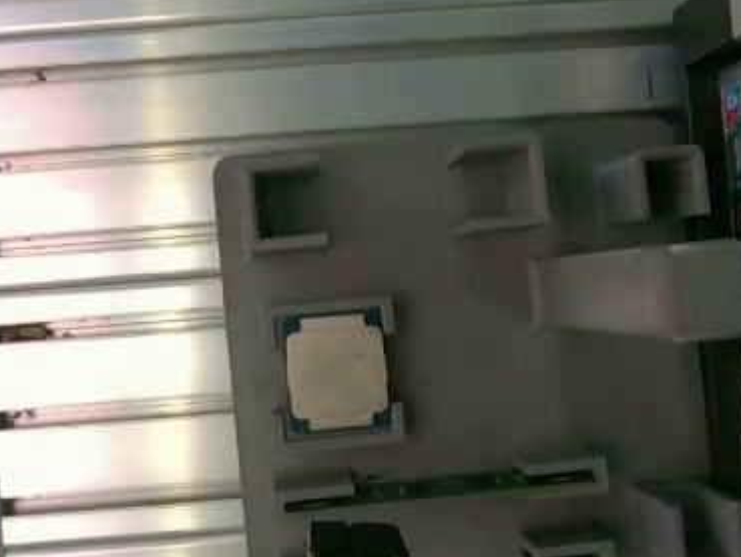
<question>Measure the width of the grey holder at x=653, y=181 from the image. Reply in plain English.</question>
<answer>The grey holder at x=653, y=181 measures 4.3 cm across.</answer>
